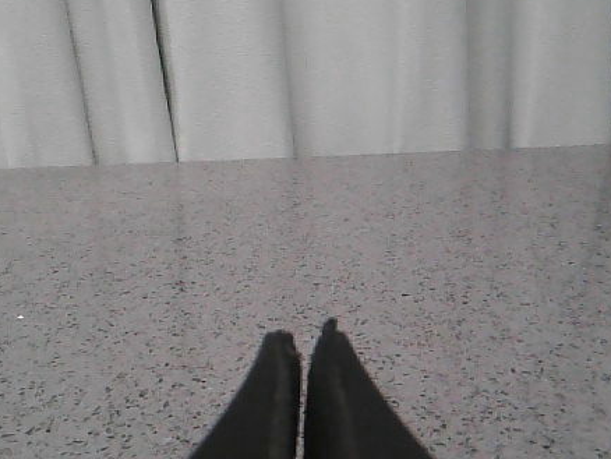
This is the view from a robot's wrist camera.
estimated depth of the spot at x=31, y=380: 308 millimetres
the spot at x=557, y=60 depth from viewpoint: 584 millimetres
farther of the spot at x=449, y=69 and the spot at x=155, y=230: the spot at x=449, y=69
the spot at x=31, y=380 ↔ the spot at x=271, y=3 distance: 378 millimetres
